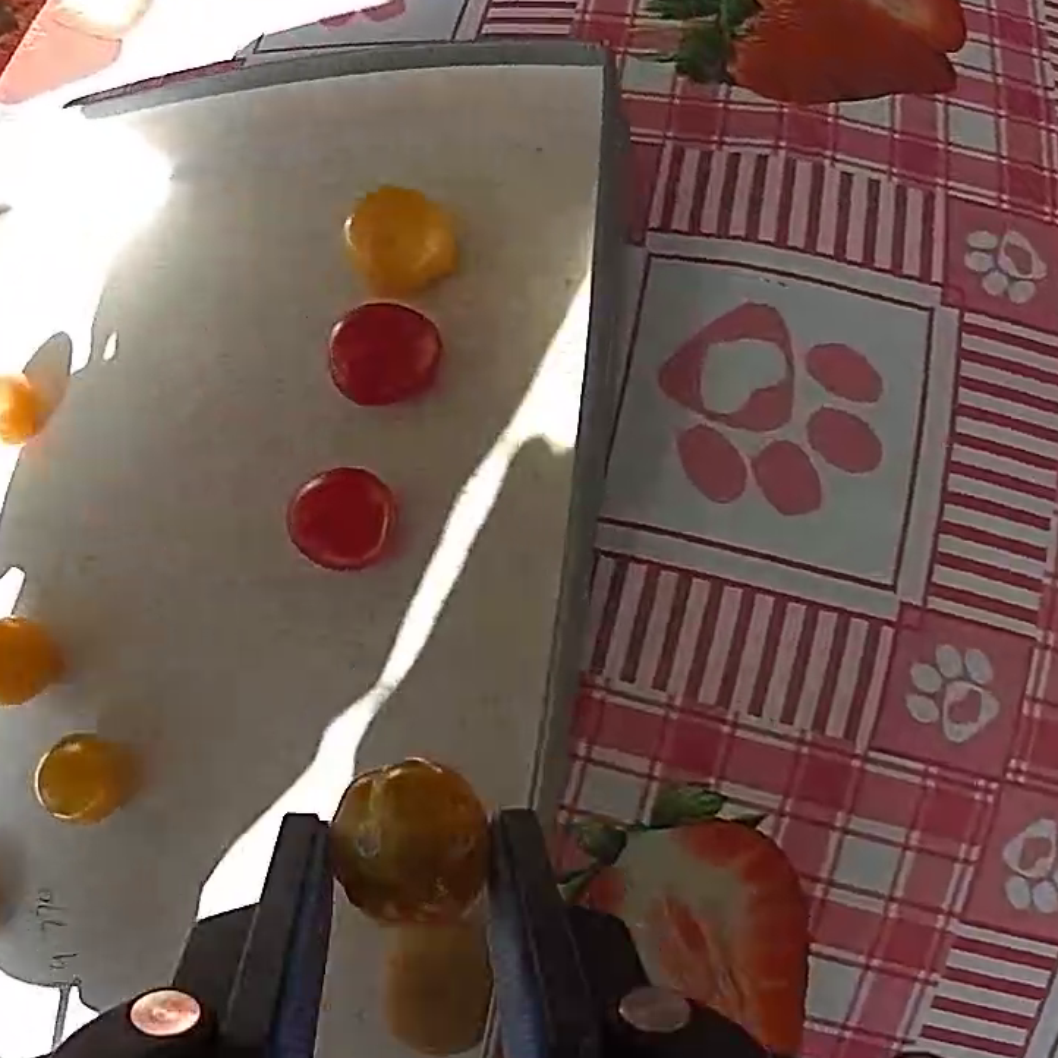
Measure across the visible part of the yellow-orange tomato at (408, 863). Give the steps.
Actual size: about 2.2 cm
Edges: (408, 759), (408, 922)
Size in the image = 922 - 759 = 163 px
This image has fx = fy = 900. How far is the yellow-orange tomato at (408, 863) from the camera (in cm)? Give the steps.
Distance from the camera = focal length * actual size / size in the image = 900 * 2.2 / 163 = 12.1 cm
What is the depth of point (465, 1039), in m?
0.156
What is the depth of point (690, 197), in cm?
18.1
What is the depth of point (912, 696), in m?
0.154
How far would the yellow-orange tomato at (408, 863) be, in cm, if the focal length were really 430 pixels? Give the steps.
Distance from the camera = focal length * actual size / size in the image = 430 * 2.2 / 163 = 5.8 cm
